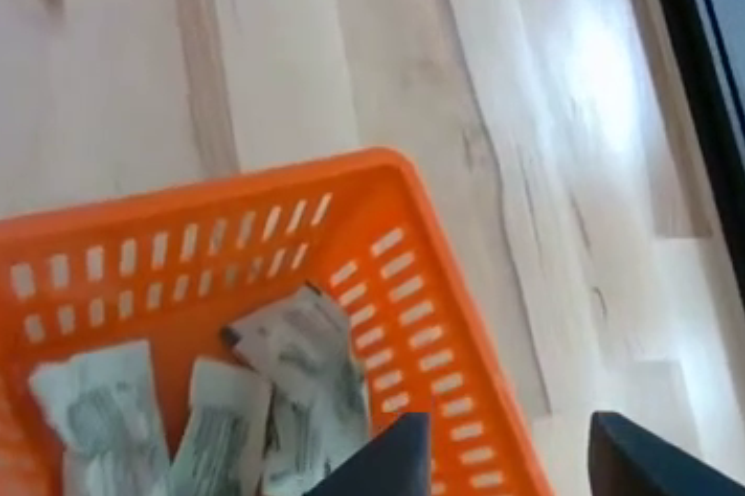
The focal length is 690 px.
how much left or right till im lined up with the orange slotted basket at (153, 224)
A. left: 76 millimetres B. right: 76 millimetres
A

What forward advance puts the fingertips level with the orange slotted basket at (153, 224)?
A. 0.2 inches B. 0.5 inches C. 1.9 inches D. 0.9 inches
C

